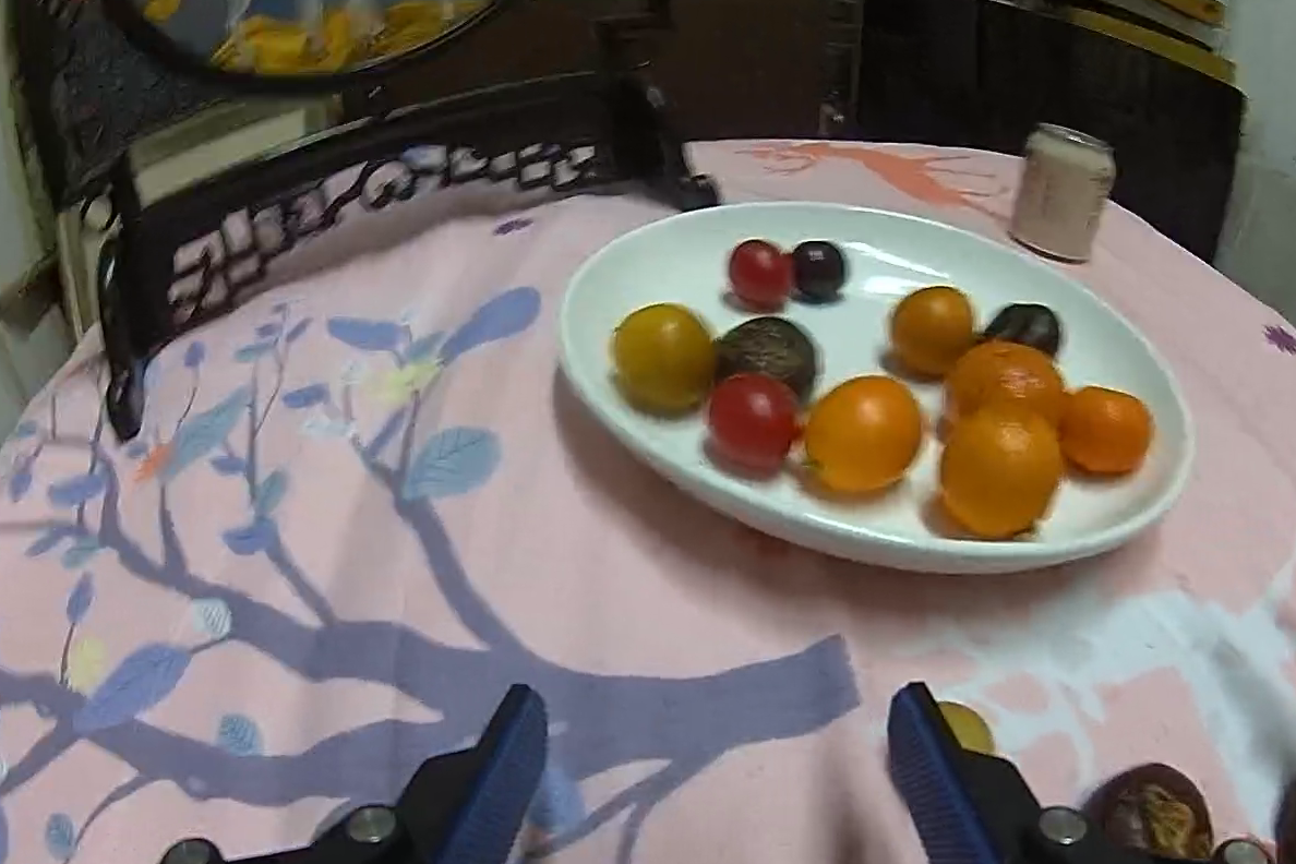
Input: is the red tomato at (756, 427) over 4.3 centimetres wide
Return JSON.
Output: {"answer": false}
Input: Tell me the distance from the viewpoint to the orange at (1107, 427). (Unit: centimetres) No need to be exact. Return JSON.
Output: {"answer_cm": 21}
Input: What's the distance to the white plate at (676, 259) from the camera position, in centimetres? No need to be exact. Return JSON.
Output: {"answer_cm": 30}
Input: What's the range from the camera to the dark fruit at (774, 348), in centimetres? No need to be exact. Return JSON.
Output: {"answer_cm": 23}
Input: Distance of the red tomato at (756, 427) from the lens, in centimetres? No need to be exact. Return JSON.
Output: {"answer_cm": 20}
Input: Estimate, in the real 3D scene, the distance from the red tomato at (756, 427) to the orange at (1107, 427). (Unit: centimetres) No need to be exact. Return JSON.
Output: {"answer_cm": 13}
